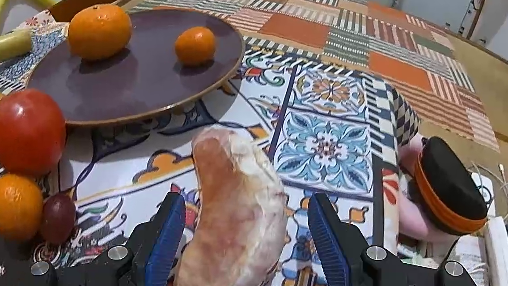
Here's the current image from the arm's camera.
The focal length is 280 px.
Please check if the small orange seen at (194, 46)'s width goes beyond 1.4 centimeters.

yep

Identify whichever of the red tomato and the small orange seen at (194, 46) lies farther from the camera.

The small orange is deeper.

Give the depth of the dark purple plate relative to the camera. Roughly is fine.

The camera is 21 centimeters from the dark purple plate.

